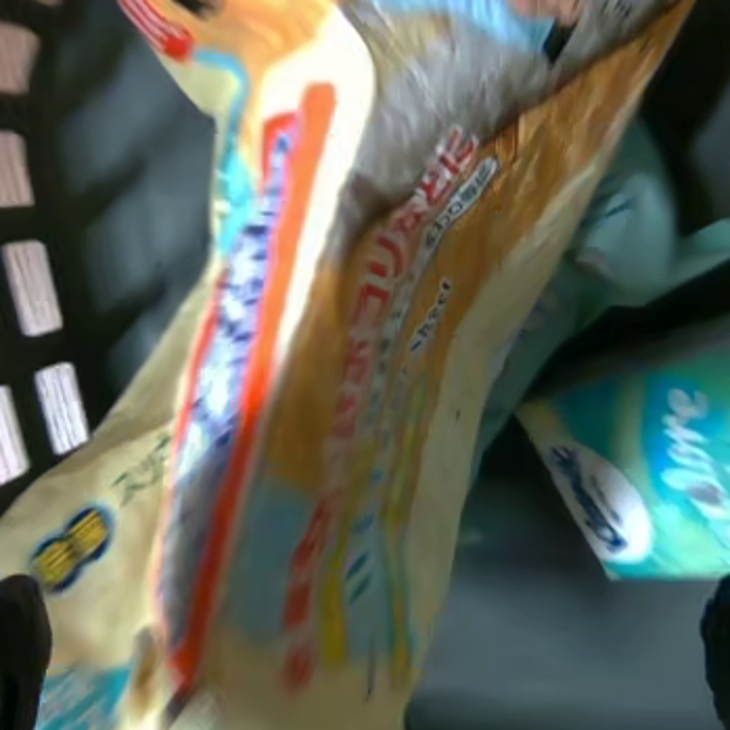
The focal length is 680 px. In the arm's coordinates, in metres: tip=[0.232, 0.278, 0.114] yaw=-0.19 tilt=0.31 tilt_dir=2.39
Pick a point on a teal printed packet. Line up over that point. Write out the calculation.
Teal printed packet: pixel (720, 461)
Going straight down, the gripper lands at: (459, 403)
Error right in the image ≈ 0.057 m
Error up in the image ≈ 0.006 m (measured in the arm's xy plane; from this camera angle, the point appears below the landing spot)
Image right, in the arm's axes = (cos(yaw), sin(yaw)) = (cos(-0.19), sin(-0.19)) = (0.982, -0.189)
Image up, in the arm's axes = (-sin(yaw), cos(yaw)) = (0.189, 0.982)
Move = error right · image right + error up · image up = 0.057 · (0.982, -0.189) + 0.006 · (0.189, 0.982) = (0.057, -0.005) m
Goal = tip + move = (0.232, 0.278) + (0.057, -0.005) = (0.289, 0.273) m
Distance to move = √(0.057² + (-0.005)²) = 0.057 m
Lined up before the move (within 0.02 m)? 0.057 ≥ 0.02, so no
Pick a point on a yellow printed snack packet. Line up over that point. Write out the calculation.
Yellow printed snack packet: pixel (325, 356)
Going straight down, the gripper lands at: (459, 403)
Error right in the image ≈ -0.006 m
Error up in the image ≈ 0.038 m
Image right, in the arm's axes = (cos(yaw), sin(yaw)) = (cos(-0.19), sin(-0.19)) = (0.982, -0.189)
Image up, in the arm's axes = (-sin(yaw), cos(yaw)) = (0.189, 0.982)
Move = error right · image right + error up · image up = -0.006 · (0.982, -0.189) + 0.038 · (0.189, 0.982) = (0.001, 0.038) m
Goal = tip + move = (0.232, 0.278) + (0.001, 0.038) = (0.233, 0.316) m
Distance to move = √(0.001² + 0.038²) = 0.038 m
Lined up before the move (within 0.02 m)? 0.038 ≥ 0.02, so no
